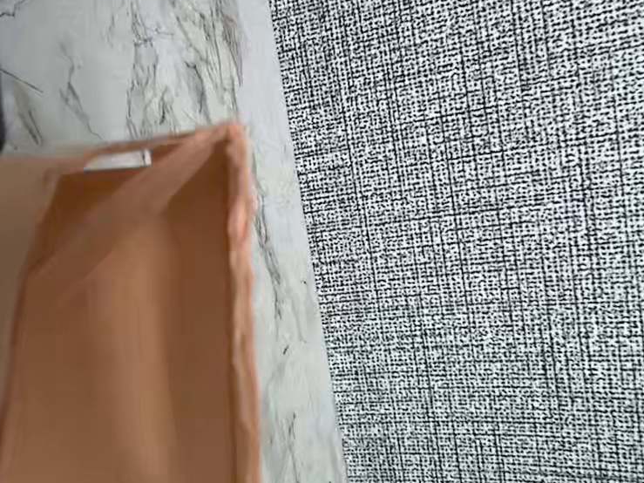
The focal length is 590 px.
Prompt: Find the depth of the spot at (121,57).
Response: 25.8 cm

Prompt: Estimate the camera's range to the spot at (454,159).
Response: 44.4 cm

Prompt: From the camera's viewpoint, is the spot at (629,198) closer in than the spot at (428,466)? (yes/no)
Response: yes

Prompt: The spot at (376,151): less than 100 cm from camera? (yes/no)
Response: yes

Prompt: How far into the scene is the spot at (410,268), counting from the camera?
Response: 46.9 cm

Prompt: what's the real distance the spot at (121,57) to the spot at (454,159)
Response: 26.5 cm

